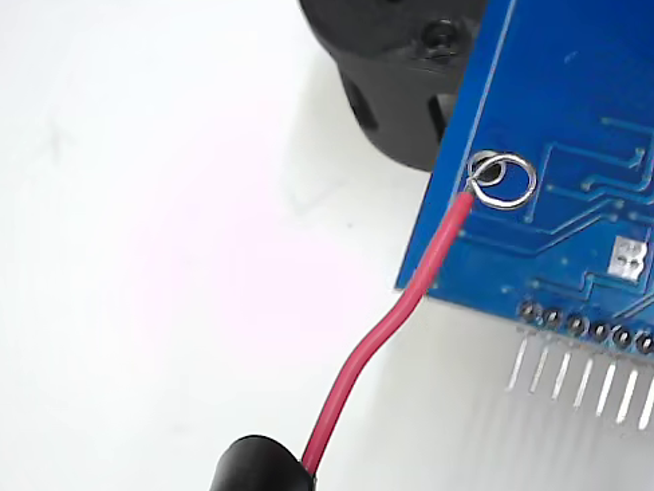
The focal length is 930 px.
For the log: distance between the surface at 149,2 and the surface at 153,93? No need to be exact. ~4 cm
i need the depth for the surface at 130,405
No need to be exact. ~31 cm
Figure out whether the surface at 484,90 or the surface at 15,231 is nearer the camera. The surface at 484,90
